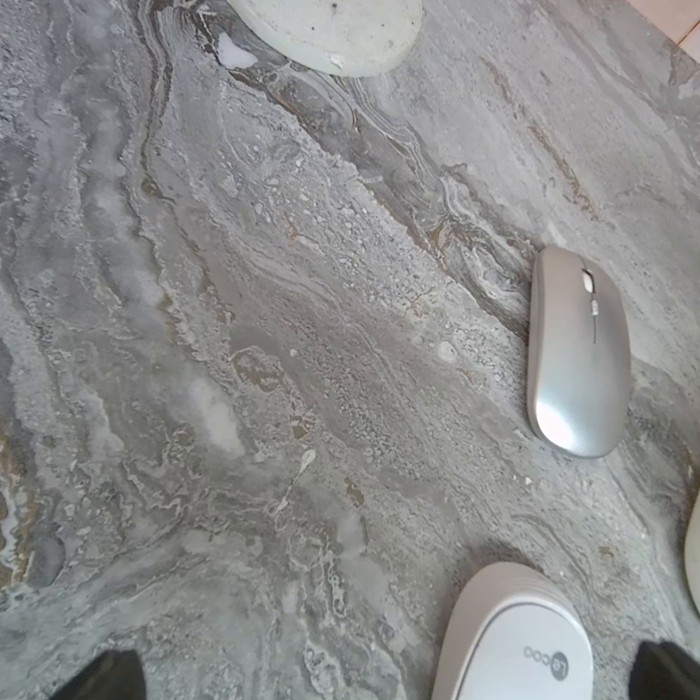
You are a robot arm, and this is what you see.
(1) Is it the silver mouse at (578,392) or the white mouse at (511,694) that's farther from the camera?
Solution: silver mouse
